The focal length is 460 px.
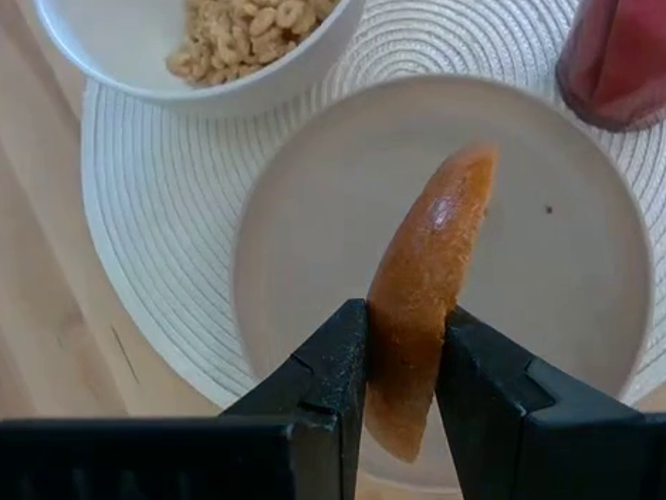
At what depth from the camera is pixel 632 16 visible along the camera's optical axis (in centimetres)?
14.4

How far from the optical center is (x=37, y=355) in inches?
10.12

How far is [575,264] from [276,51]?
17.3 cm

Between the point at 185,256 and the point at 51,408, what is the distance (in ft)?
0.346

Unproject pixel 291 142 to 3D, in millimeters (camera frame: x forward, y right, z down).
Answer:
(234, -20, -54)

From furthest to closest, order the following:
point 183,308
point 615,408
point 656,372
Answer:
point 183,308 → point 656,372 → point 615,408

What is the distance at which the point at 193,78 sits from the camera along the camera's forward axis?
249 millimetres

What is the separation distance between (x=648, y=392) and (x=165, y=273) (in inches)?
9.49

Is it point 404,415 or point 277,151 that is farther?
point 277,151

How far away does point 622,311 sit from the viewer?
187mm

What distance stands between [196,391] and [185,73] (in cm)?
16.6

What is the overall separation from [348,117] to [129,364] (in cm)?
17.1

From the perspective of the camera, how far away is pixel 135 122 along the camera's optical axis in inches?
10.53

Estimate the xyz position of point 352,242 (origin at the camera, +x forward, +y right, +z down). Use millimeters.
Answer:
(230, 10, -4)

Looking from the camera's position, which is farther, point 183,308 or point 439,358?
point 183,308

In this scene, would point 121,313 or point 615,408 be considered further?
point 121,313

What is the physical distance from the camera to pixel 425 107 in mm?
228

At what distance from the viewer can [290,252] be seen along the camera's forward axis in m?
0.233

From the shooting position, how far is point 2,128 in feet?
0.938

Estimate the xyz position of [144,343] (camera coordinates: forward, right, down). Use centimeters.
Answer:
(24.6, -9.8, 4.8)

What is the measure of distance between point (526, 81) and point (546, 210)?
70 mm

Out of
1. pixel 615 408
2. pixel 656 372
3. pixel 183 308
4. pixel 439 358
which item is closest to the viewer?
pixel 615 408

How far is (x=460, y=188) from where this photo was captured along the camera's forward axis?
0.322 ft
